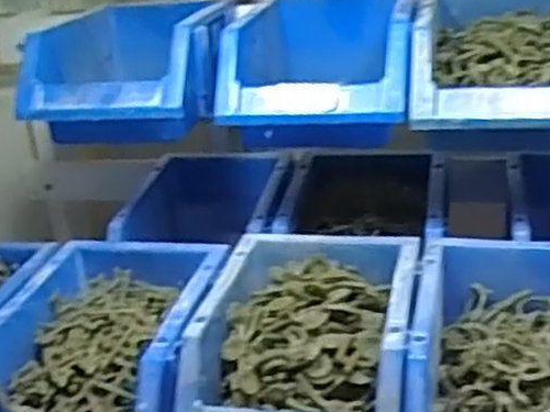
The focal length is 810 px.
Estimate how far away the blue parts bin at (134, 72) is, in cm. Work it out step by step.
Edges: (18, 78), (215, 70)
Real span ≈ 15.3 cm
Span in the image = √((215 − 18)² + (78 − 70)²) = 197 px
Distance from the camera = focal length × real span / span in the image = 810 × 15.3 / 197 = 62.9 cm
